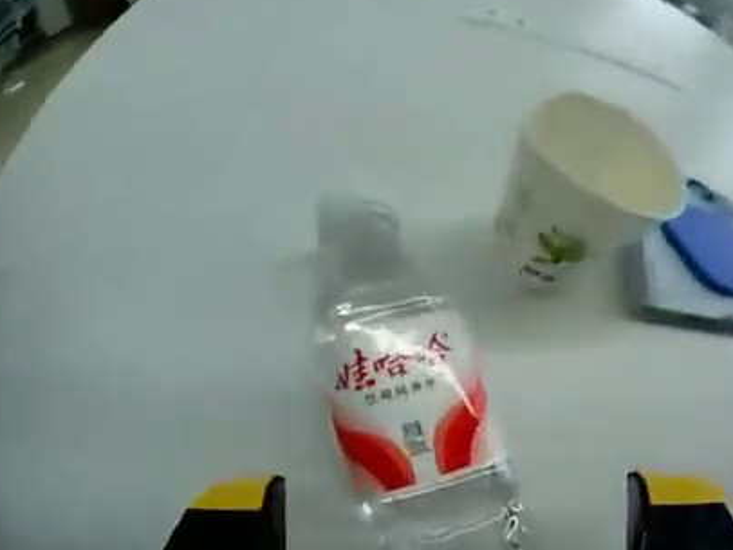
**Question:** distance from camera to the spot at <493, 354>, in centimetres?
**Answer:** 16.4 cm

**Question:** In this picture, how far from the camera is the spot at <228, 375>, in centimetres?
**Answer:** 15.9 cm

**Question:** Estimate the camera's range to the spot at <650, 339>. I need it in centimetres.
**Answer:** 16.8 cm

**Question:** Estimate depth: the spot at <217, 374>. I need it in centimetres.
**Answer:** 15.9 cm

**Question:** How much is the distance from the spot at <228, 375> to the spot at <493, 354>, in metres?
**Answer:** 0.120 m

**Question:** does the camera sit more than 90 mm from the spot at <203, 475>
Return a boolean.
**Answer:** true

